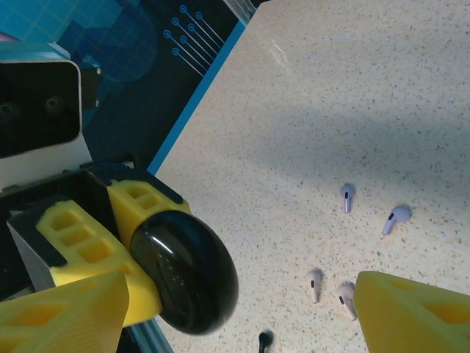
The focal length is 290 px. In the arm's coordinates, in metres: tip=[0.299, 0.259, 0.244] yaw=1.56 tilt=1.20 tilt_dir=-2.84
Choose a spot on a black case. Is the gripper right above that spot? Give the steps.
Black case: pixel (187, 273)
Spot straight below the gripper: (413, 348)
Gap right in the image ≈ -0.013 m
Gap up in the image ≈ 0.004 m
Image right, in the arm's axes = (cos(yaw), sin(yaw)) = (cos(1.56), sin(1.56)) = (0.011, 1.000)
Image up, in the arm's axes = (-sin(yaw), cos(yaw)) = (-1.000, 0.011)
Move = gap right * image right + gap up * image up = -0.013 * (0.011, 1.000) + 0.004 * (-1.000, 0.011) = (-0.004, -0.013) m
New position = tip + move = (0.299, 0.259) + (-0.004, -0.013) = (0.295, 0.246) m
Distance to move = sqrt((-0.004)^2 + (-0.013)^2) = 0.014 m
Lined up (within 0.02 m)? 0.014 < 0.02, so yes
